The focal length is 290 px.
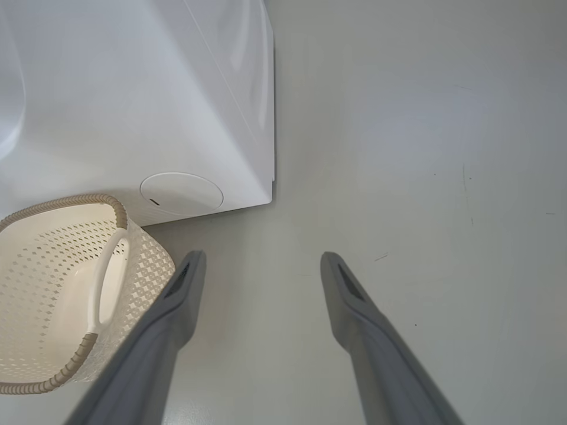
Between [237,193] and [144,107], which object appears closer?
[144,107]

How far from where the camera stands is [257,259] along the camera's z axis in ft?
1.256

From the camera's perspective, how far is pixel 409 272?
327 millimetres

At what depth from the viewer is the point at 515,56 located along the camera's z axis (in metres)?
0.428

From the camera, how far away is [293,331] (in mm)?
328

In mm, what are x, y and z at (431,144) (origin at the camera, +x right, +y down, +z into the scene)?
(193, -89, 396)

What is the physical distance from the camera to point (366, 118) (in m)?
0.450

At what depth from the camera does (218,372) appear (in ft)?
1.071

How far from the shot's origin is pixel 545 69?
0.404m

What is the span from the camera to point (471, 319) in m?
0.292

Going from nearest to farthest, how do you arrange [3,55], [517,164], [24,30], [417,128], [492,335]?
1. [24,30]
2. [3,55]
3. [492,335]
4. [517,164]
5. [417,128]

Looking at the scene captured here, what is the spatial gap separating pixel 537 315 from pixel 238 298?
0.302 metres

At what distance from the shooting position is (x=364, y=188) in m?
0.392

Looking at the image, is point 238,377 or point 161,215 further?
point 161,215

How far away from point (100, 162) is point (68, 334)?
0.304 metres

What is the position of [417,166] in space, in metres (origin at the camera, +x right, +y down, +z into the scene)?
(0.170, -0.058, 0.386)

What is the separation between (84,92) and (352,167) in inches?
12.80

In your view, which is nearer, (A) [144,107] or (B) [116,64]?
(B) [116,64]

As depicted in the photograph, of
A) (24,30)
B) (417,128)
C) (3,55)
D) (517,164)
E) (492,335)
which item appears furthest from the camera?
(417,128)

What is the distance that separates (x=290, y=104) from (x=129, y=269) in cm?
37.5

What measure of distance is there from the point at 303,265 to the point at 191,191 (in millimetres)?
169

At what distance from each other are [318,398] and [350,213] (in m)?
0.211

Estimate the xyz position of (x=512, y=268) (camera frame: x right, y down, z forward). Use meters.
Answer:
(0.226, 0.056, 0.303)
